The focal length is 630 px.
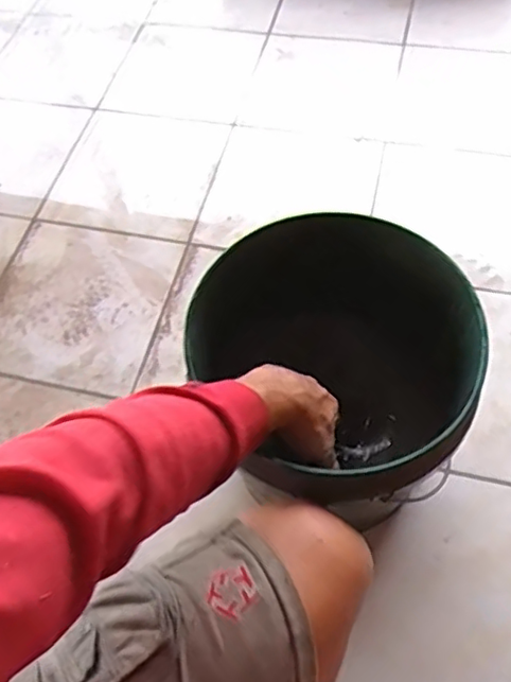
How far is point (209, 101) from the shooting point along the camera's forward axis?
1283mm

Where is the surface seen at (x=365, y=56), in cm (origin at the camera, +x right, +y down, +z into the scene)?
(23.7, -61.4, 129.9)

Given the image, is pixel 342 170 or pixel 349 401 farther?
pixel 342 170

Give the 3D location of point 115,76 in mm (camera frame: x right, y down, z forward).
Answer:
(-318, -600, 1370)

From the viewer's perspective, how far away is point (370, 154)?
116.1 centimetres

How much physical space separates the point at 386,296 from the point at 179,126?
0.739 meters

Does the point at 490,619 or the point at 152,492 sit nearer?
the point at 152,492

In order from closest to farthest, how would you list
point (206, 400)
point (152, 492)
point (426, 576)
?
point (152, 492) → point (206, 400) → point (426, 576)

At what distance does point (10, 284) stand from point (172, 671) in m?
0.790

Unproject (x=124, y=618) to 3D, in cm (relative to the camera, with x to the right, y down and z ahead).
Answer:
(-9.7, 20.5, 48.7)

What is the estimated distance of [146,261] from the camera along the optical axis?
3.571 feet

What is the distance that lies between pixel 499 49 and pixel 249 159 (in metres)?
0.617

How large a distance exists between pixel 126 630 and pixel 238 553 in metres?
0.098

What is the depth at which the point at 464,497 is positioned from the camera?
0.845 m

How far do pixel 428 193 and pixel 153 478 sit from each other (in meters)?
0.867

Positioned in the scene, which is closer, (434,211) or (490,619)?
(490,619)

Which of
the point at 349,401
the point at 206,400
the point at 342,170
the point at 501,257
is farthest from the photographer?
the point at 342,170

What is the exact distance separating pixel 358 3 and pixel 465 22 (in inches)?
9.78

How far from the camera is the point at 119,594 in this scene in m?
0.513

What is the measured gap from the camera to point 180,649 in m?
0.467

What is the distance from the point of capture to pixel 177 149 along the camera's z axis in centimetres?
122.3

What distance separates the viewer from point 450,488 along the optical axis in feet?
2.795

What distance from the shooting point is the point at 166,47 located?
1.440 m
